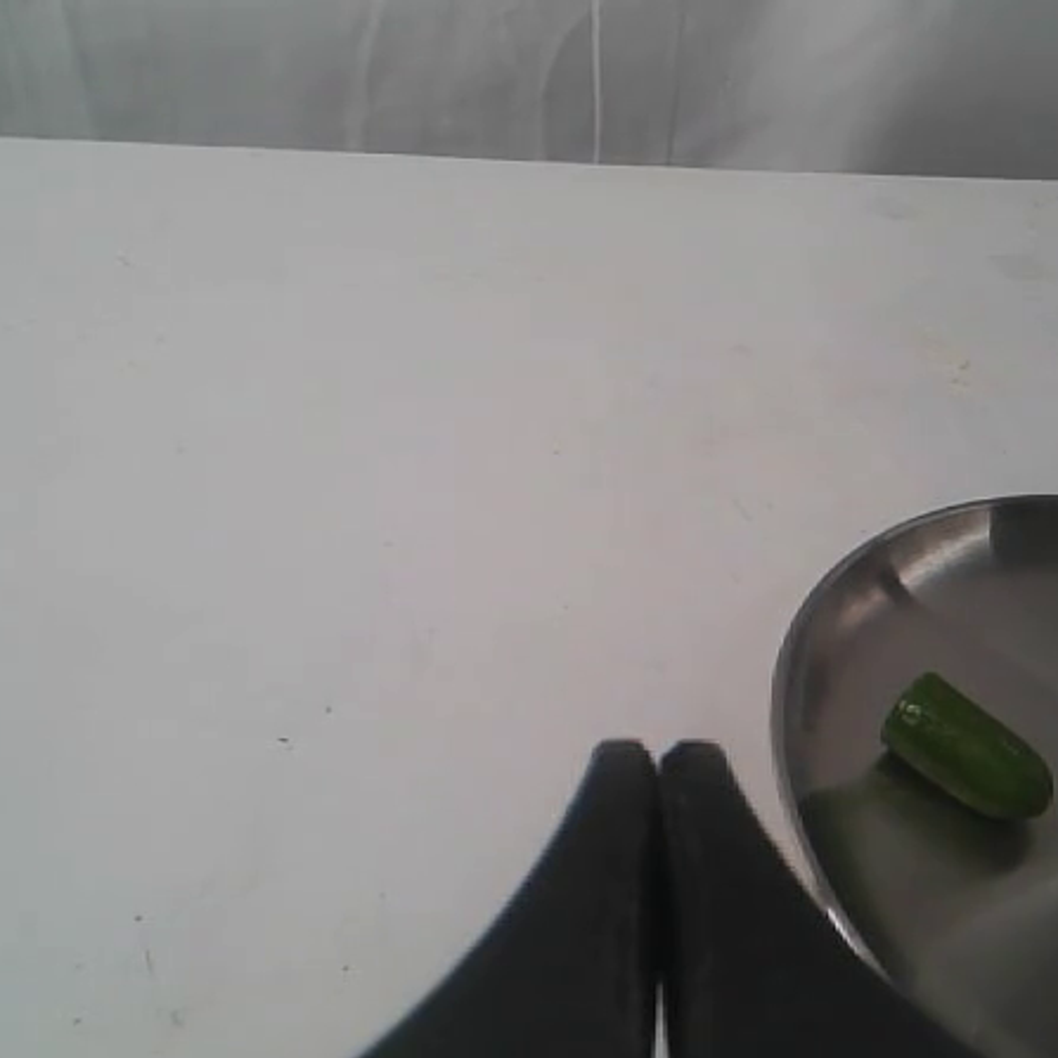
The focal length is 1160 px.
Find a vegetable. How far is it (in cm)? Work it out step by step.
Position in the image: (966, 746)
Opposite edges: (945, 791), (996, 719)
Apparent span = √((996 - 945)² + (791 - 719)²) = 88 px
Real span ≈ 2.4 cm
Distance = focal length · real span / apparent span = 1160 · 2.4 / 88 = 31.6 cm
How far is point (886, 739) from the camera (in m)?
0.329
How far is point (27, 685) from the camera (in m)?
0.331
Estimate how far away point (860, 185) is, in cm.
74.1
